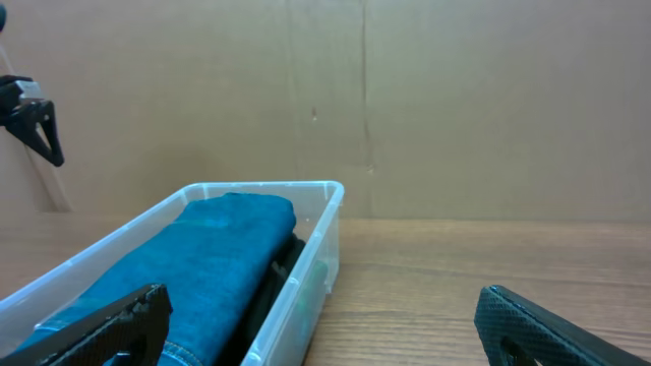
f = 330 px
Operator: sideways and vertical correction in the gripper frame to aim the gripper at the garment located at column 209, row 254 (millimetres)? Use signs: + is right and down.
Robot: [-123, 147]
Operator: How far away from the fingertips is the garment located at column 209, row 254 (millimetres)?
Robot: 289
